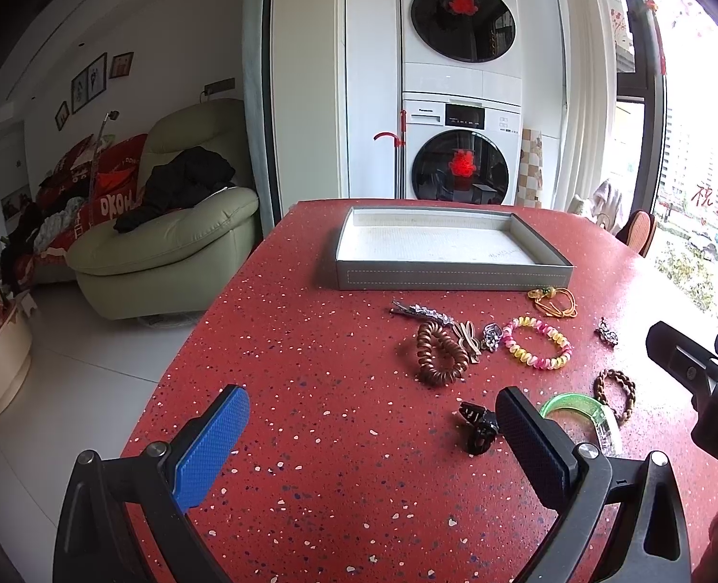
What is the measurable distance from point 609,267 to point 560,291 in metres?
0.199

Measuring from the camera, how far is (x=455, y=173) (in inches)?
51.05

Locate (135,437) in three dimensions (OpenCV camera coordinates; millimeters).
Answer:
(-180, 113, 161)

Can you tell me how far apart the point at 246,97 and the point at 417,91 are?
748 millimetres

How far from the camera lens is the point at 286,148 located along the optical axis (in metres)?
1.054

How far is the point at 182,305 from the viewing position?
104.0cm

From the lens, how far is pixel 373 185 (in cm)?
141.5

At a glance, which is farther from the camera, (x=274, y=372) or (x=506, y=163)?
(x=506, y=163)

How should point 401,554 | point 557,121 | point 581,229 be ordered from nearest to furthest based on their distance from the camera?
point 401,554, point 581,229, point 557,121

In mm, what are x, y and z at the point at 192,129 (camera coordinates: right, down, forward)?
(-918, -896, 1249)

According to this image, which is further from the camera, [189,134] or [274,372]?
[189,134]

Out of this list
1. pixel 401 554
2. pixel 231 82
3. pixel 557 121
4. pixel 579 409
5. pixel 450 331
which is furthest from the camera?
pixel 231 82

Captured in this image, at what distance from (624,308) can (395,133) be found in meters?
1.220

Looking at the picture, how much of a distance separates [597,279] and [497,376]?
0.289 m

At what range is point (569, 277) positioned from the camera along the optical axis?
296mm

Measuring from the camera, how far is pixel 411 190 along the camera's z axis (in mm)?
1372

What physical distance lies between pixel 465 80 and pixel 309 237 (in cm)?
119.6

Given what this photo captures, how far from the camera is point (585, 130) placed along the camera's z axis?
0.890 m

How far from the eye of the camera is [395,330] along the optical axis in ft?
0.874

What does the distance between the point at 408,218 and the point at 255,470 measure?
0.436 m

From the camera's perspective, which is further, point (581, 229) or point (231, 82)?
point (231, 82)

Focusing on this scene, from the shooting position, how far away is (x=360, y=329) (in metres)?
0.270

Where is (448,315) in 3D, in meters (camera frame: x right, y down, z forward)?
(0.089, 0.023, 0.281)
